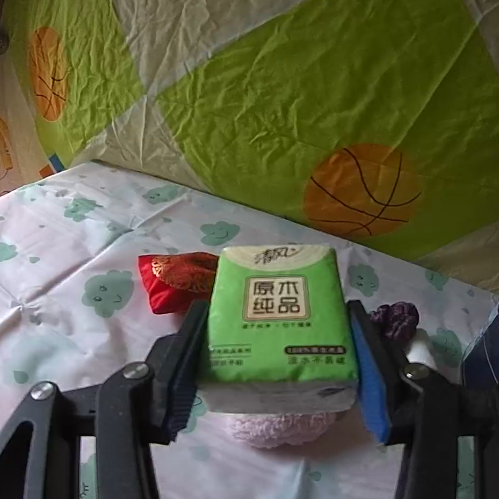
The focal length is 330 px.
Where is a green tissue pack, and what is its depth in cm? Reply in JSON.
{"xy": [280, 349], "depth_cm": 9.7}
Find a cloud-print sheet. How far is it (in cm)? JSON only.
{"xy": [33, 298], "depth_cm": 22.4}
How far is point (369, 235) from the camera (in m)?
0.448
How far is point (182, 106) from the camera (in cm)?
40.8
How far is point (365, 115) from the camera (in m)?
0.358
